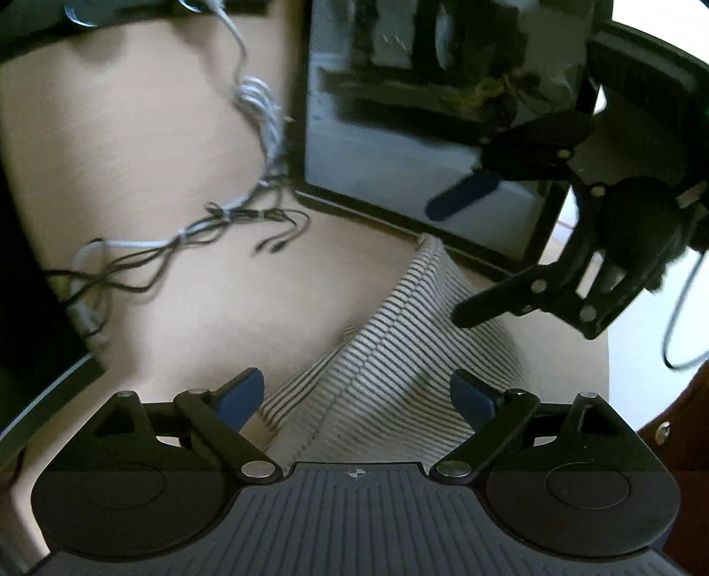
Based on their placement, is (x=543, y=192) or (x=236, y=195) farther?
(x=236, y=195)

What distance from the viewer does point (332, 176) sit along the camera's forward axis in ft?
1.386

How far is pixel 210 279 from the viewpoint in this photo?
1.178ft

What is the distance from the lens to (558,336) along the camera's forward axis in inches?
13.45

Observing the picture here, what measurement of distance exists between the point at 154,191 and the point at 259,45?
0.781 feet

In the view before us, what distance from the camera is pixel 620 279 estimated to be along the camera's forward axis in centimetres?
10.8

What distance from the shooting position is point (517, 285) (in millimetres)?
144

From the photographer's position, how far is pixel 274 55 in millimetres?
365

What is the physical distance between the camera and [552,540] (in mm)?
37

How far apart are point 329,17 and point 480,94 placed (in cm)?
19.8

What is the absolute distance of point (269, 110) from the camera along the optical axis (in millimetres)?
384

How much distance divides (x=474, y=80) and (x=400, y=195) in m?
0.165

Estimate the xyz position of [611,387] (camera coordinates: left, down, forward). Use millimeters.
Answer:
(-287, 103, 283)

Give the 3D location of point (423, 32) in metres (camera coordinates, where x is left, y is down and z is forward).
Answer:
(-0.069, -0.275, 0.260)

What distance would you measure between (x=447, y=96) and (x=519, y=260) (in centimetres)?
20.0

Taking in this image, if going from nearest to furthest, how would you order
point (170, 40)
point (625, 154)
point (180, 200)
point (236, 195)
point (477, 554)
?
point (477, 554)
point (625, 154)
point (170, 40)
point (180, 200)
point (236, 195)

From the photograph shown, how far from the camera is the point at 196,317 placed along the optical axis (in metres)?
0.316

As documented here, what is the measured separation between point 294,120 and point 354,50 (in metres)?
0.144

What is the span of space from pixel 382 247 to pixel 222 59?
33.1cm

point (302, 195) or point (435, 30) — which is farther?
point (302, 195)

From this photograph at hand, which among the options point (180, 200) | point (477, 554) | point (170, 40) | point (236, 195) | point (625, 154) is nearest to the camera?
point (477, 554)

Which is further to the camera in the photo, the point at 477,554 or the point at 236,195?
the point at 236,195

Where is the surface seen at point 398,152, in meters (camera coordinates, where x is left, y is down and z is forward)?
(-0.047, -0.167, 0.360)
